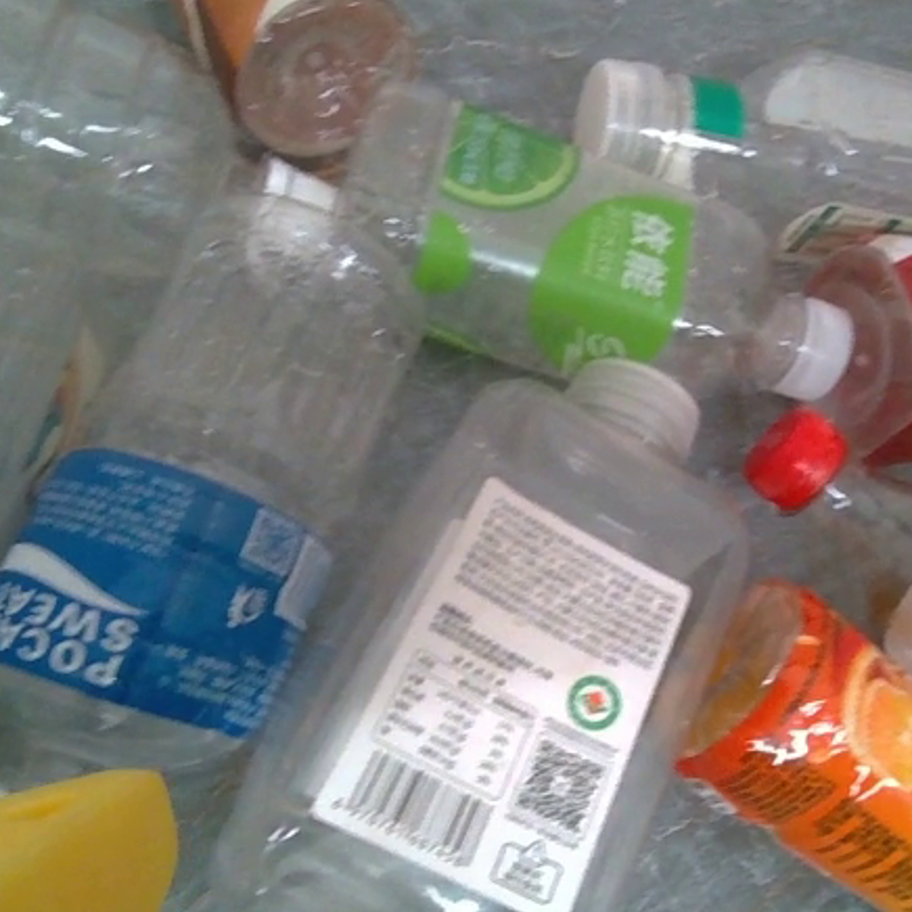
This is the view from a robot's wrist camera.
**If the screen darkens row by row starting at the top, which of the orange-red label @ [846, 758] or the white-labelled bottle @ [835, 149] goes dark first?**
The white-labelled bottle.

**If y counts upward from the bottom of the image, does min(y of the white barcode label @ [477, 768], y of the white-labelled bottle @ [835, 149]) equal the y of the white barcode label @ [477, 768]?**
Yes.

**Cutting the photo along a vertical line between the orange-red label @ [846, 758] and the white barcode label @ [477, 768], which half, left or right, would the orange-red label @ [846, 758] end up in?**
Right.

**Suppose a robot must pull the white-labelled bottle @ [835, 149], not push it, so it lines up with the image centre. Which side of the white-labelled bottle @ [835, 149] should the gripper hold, right or left?**
Left.

**Seen from the camera, does reaching the white barcode label @ [477, 768] from its right put the hand between the orange-red label @ [846, 758] and the white barcode label @ [477, 768]?**
Yes.

**Suppose a laser rangefinder on the camera measures both. Which reflection returns sooner, the white barcode label @ [477, 768] or the white-labelled bottle @ [835, 149]?**
The white barcode label.

